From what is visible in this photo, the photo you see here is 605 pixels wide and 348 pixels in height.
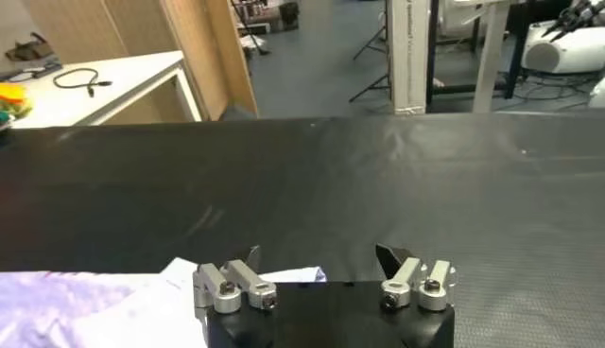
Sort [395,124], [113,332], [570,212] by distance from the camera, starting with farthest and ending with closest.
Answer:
1. [395,124]
2. [570,212]
3. [113,332]

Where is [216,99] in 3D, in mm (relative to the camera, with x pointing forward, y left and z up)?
(2294, 646, 583)

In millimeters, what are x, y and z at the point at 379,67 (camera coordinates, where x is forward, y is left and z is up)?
(2853, -692, 1021)

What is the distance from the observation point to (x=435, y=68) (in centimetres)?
262.9

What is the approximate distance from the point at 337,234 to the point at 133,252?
232 mm

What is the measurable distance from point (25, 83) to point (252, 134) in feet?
3.898

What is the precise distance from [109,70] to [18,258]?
3.092 feet

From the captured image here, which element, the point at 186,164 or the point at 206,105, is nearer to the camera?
the point at 186,164

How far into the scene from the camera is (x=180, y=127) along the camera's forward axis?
59.4cm

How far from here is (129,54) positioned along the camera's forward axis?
2.064 metres

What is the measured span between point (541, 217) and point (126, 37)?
2371 mm

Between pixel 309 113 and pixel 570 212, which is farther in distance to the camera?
pixel 309 113

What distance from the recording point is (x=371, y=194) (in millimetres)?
360

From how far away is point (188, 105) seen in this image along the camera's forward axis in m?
1.246

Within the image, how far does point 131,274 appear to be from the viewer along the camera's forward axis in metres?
0.310

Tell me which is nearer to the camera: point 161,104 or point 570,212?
point 570,212

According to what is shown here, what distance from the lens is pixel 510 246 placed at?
0.903 ft

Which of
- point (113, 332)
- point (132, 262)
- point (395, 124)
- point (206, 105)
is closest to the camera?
point (113, 332)

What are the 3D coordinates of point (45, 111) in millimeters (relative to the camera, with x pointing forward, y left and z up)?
(851, 715, 187)

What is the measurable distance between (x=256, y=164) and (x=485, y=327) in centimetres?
32.9

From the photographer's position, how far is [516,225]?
0.955 feet

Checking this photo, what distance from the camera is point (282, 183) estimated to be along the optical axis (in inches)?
15.93

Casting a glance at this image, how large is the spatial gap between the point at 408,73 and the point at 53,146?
3.455ft
